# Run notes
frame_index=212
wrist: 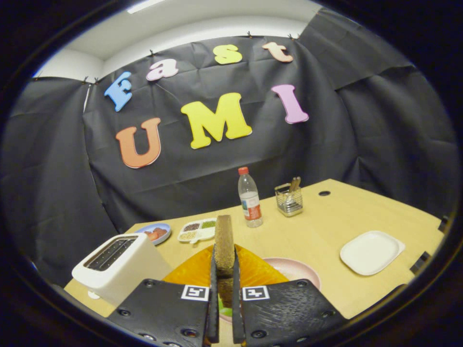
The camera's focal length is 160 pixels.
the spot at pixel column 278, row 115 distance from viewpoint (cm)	84
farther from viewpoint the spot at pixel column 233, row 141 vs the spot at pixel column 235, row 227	spot at pixel column 233, row 141
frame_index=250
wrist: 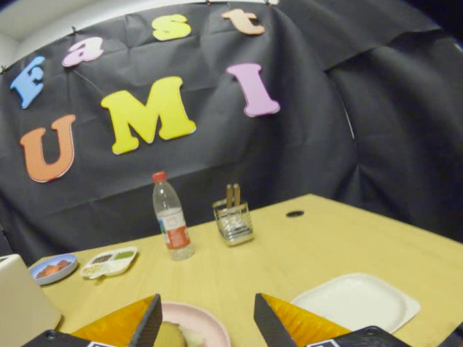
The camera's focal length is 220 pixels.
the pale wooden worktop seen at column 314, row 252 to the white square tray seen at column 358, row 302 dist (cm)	18
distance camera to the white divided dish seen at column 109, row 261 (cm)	47
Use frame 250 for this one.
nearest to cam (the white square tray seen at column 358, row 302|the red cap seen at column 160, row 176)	white square tray
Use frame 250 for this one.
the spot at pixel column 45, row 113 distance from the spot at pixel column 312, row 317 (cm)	120
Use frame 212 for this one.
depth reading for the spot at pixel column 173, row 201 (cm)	86
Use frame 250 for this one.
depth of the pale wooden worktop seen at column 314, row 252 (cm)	37
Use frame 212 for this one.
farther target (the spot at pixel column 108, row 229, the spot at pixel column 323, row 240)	spot at pixel column 108, row 229
